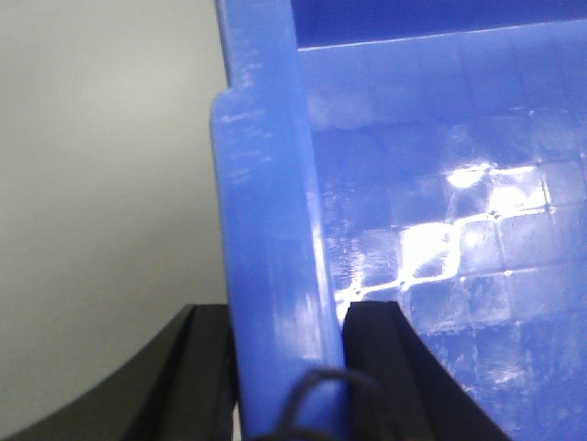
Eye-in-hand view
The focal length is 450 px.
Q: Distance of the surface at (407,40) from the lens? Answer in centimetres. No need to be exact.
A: 29 centimetres
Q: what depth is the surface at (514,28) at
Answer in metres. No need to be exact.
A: 0.30 metres
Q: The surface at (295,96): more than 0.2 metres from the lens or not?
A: No
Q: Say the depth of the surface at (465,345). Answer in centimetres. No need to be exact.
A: 26 centimetres
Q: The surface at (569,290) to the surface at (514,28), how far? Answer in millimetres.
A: 172 millimetres
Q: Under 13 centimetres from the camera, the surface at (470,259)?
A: No
